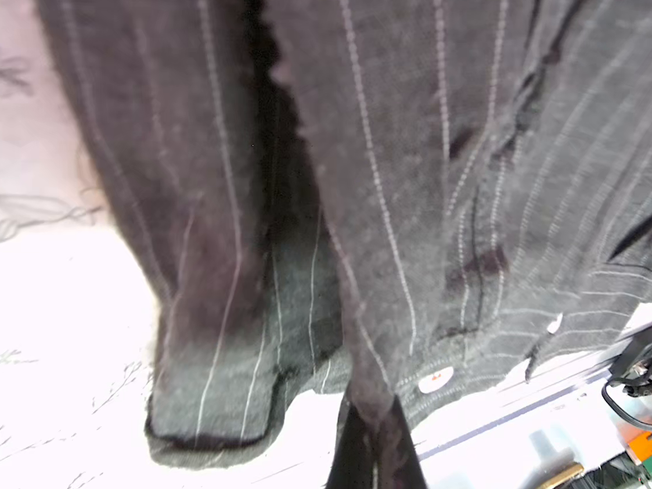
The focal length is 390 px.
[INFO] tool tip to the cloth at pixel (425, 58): 7.8cm
